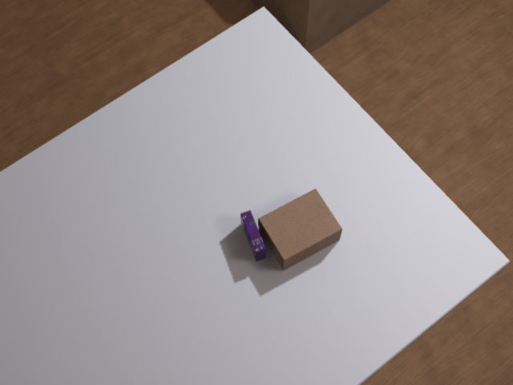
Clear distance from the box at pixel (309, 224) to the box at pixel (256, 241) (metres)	0.005
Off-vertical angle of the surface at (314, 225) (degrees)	90
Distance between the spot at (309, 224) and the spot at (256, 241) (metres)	0.083
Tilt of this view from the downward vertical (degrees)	25
